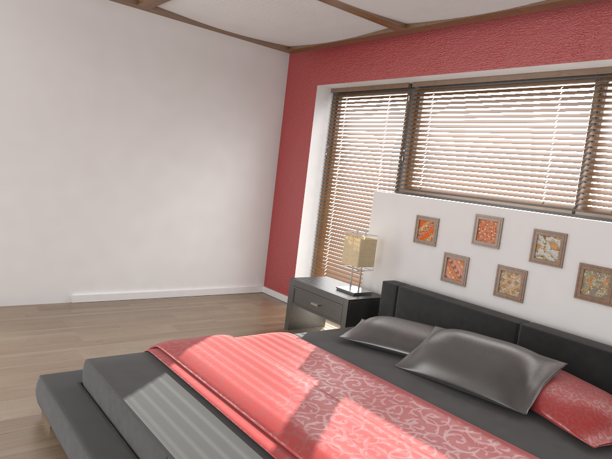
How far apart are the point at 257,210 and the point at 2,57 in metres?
2.51

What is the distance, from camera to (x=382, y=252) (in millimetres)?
4122

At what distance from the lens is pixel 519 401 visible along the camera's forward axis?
2372mm

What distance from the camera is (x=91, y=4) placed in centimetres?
411

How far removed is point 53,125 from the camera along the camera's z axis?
407 centimetres

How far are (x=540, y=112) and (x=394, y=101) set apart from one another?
1298 mm

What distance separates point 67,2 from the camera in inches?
158

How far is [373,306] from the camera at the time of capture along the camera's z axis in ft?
12.9

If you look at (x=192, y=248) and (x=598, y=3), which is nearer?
(x=598, y=3)

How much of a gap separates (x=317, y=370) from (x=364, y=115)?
2764mm

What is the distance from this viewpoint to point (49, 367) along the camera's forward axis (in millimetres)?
3041

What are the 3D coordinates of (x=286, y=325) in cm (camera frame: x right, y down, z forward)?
(-16, 78, 432)

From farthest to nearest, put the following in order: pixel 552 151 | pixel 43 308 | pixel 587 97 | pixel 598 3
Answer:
pixel 43 308 > pixel 552 151 > pixel 587 97 > pixel 598 3

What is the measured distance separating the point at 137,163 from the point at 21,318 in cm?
152

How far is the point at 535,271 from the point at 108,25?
3.63 m

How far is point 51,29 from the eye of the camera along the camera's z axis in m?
3.96

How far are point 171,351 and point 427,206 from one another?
2.10 meters

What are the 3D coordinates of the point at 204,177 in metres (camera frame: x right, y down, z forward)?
(-0.95, -0.49, 4.93)

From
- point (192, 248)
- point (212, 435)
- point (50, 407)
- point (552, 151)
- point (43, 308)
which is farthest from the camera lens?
point (192, 248)

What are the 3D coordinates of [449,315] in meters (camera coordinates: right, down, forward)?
(0.92, 0.55, 3.40)

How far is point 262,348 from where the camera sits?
9.11 feet

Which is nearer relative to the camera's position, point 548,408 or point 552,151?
point 548,408

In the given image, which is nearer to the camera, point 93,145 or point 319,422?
point 319,422
